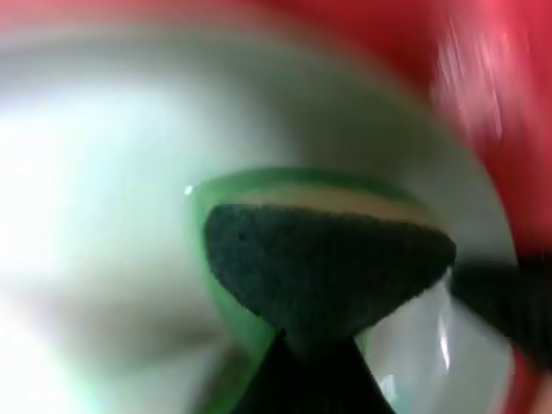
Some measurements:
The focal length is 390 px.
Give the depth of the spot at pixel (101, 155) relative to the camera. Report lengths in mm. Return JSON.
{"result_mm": 76}
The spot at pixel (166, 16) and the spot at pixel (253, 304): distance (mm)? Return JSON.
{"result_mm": 60}
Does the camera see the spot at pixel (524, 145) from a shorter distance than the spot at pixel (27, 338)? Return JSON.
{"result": false}
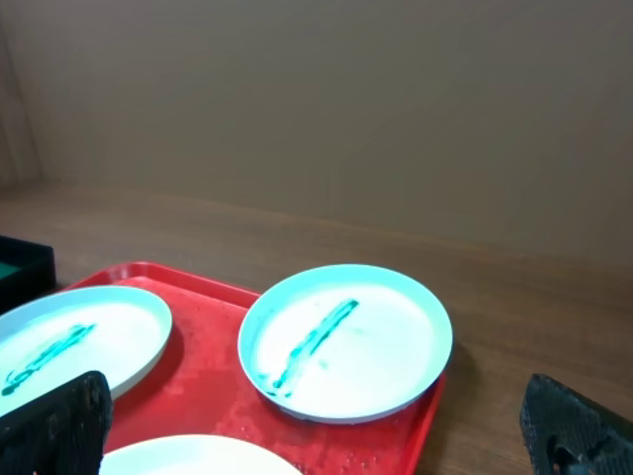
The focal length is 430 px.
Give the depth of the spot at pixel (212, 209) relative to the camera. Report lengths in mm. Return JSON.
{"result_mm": 733}
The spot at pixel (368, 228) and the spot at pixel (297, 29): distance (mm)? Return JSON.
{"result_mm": 302}
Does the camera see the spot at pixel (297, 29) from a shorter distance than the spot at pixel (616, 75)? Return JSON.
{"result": false}
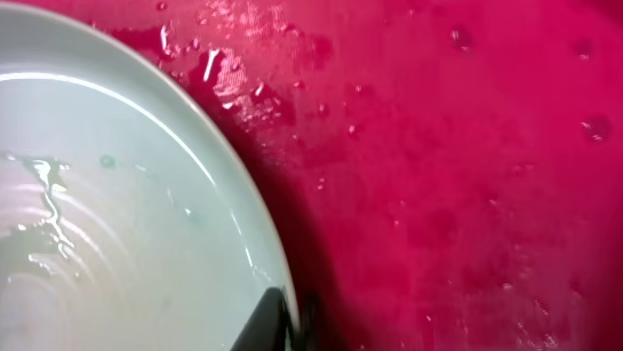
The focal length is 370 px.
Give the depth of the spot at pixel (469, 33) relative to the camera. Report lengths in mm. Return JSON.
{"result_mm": 92}
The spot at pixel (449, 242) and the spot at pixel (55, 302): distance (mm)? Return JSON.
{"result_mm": 114}
